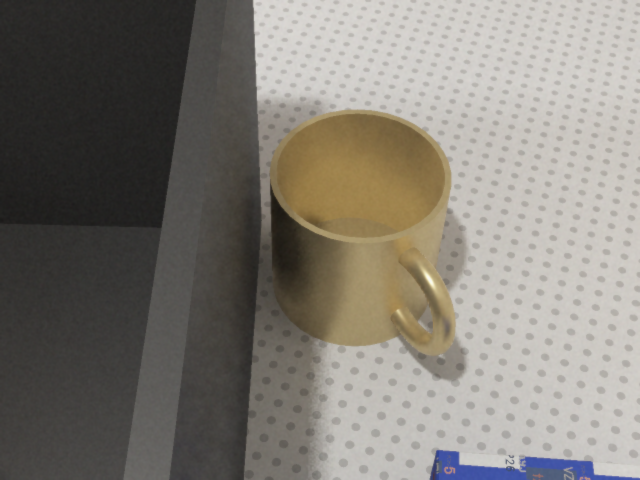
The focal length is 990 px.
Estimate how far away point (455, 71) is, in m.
0.612
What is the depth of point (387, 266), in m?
0.436
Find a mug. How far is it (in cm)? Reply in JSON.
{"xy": [361, 198], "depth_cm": 51.7}
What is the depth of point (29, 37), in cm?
42.5
